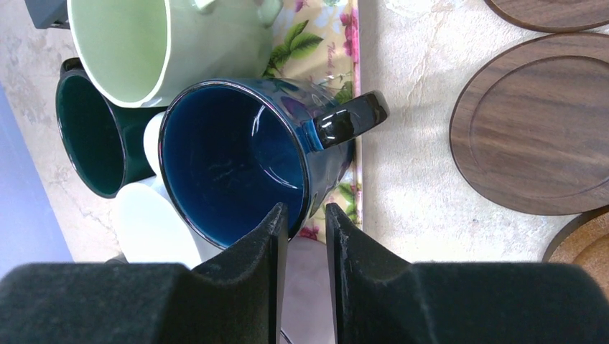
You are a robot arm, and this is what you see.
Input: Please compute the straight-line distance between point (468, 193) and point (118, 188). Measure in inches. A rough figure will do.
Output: 9 inches
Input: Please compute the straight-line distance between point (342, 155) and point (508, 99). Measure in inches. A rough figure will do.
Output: 4 inches
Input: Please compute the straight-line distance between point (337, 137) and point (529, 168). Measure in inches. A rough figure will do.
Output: 4 inches
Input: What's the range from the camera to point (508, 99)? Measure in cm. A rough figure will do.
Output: 16 centimeters
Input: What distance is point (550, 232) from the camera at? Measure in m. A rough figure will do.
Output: 0.17 meters
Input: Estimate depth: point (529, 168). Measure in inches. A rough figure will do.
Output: 6 inches
